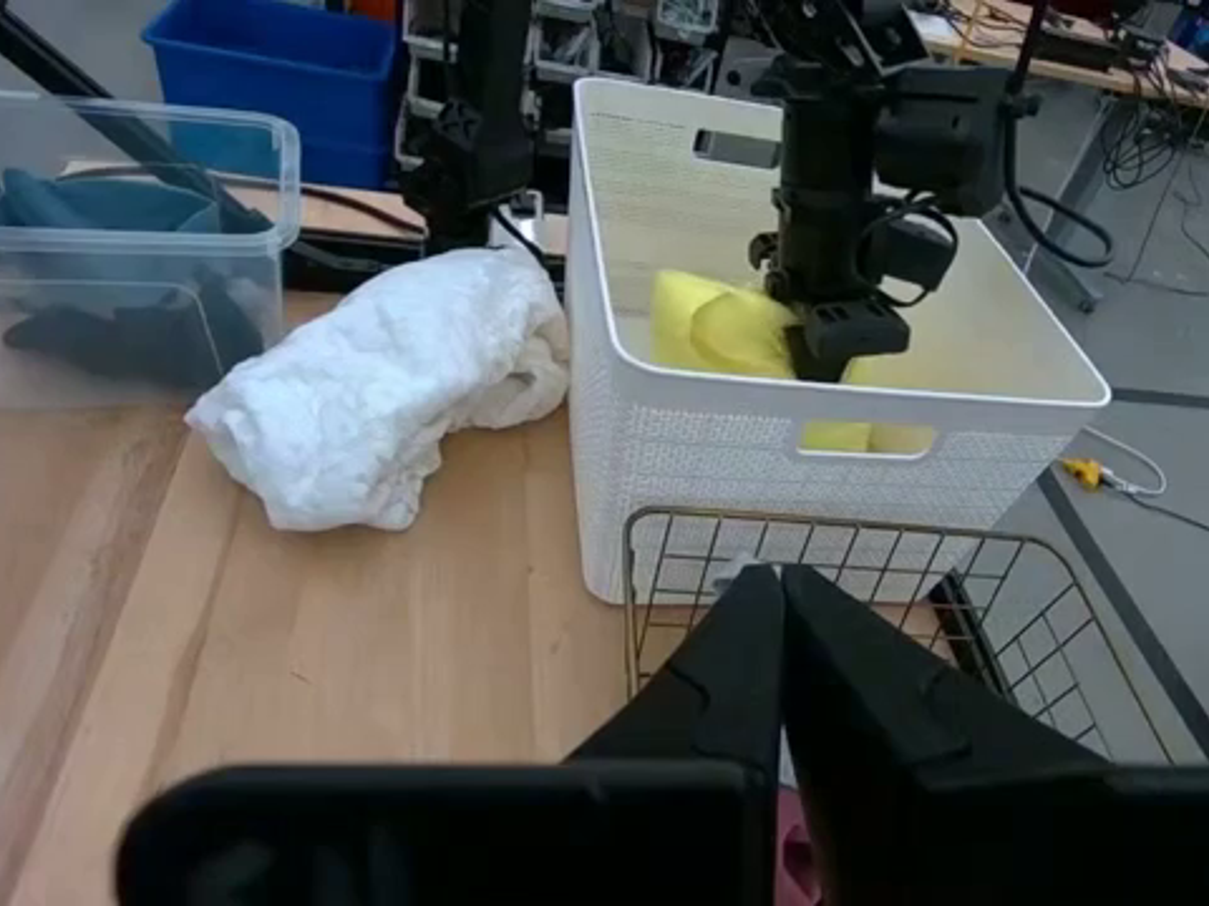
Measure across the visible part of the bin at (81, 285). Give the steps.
Real span ≈ 22.4 cm
Opposite edges: (91, 101), (91, 403)
Span in pixels = 403 − 101 = 302 px
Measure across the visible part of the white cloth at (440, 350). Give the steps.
Real span ≈ 26.9 cm
Opposite edges: (260, 496), (541, 270)
Span in pixels = √((541 − 260)² + (496 − 270)²) = 361 px
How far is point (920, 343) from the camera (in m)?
0.658
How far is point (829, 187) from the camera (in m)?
0.479
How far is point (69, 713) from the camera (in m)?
0.425
